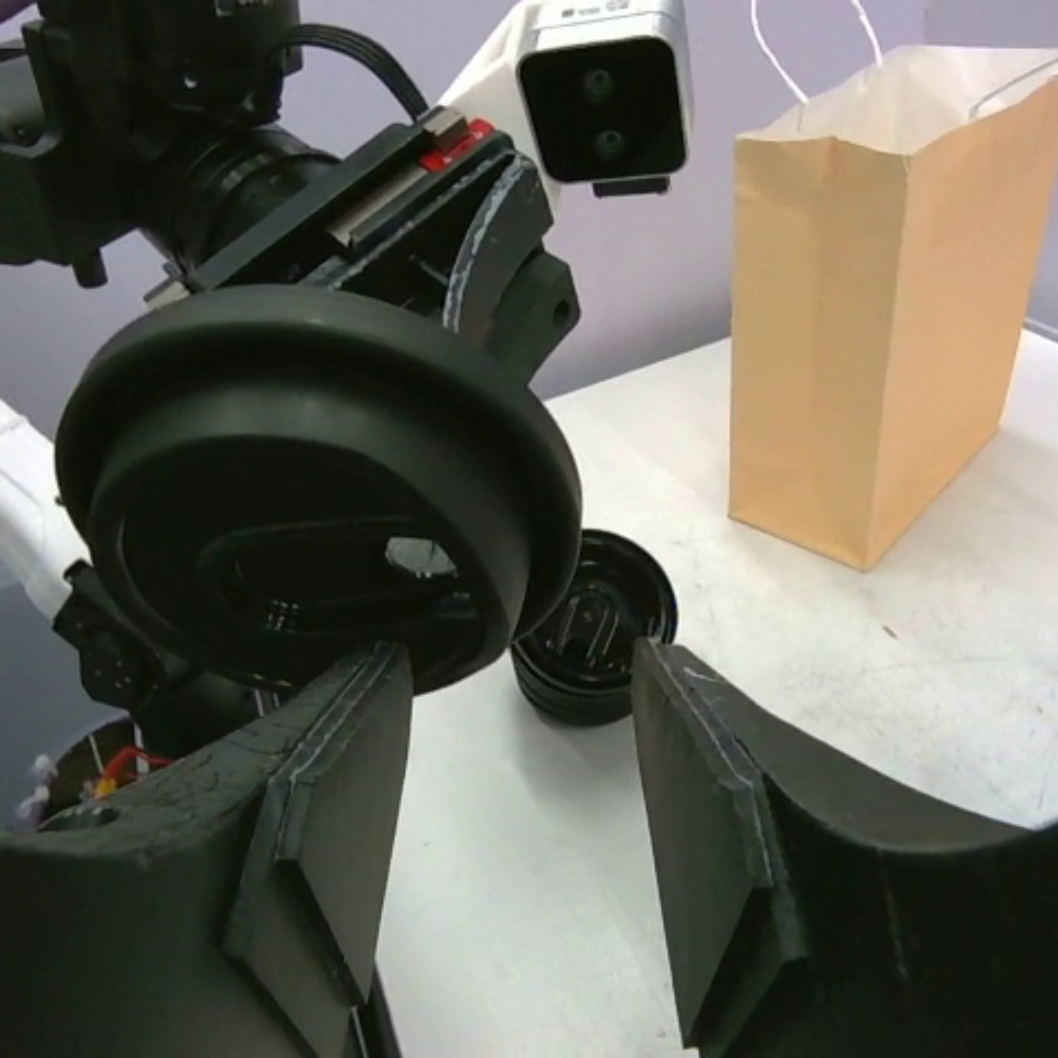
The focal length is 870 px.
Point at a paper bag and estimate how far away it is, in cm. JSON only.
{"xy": [895, 197], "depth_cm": 43.3}
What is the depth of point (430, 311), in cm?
21.1
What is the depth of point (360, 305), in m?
0.118
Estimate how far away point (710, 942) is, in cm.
9.5
